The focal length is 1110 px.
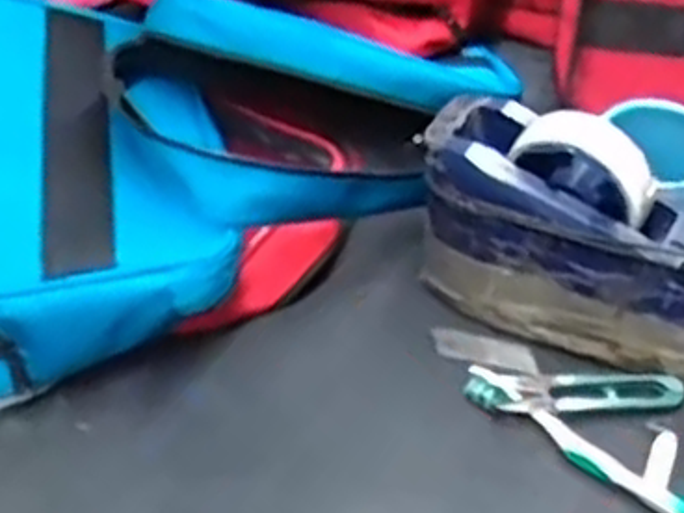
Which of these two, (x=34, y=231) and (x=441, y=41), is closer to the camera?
(x=34, y=231)

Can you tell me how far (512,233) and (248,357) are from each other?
16.3 centimetres

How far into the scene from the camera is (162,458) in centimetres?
59.7

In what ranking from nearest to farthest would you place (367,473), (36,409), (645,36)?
(367,473)
(36,409)
(645,36)

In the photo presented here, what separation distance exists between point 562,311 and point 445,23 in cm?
24.6

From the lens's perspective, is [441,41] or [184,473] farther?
[441,41]

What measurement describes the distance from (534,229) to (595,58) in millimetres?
191

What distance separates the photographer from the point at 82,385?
2.118ft

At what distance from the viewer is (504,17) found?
2.811ft

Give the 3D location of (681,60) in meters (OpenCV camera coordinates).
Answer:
(0.227, -0.131, 0.717)

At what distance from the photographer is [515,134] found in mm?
631

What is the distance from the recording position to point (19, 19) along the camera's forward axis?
0.712 metres

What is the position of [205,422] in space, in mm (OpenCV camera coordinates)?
(-69, 86, 608)

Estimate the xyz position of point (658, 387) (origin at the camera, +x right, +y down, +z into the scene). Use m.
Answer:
(0.172, 0.072, 0.593)

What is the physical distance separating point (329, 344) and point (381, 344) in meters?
0.029

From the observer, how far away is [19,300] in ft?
1.936

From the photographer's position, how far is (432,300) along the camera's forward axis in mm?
666

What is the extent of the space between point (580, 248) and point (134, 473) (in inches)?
10.04

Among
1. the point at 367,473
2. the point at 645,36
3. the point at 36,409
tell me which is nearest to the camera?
the point at 367,473

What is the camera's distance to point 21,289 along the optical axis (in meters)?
0.591

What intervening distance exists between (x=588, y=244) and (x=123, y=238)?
24.6cm

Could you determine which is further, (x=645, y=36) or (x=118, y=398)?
(x=645, y=36)

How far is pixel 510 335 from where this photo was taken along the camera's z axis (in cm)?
64.3
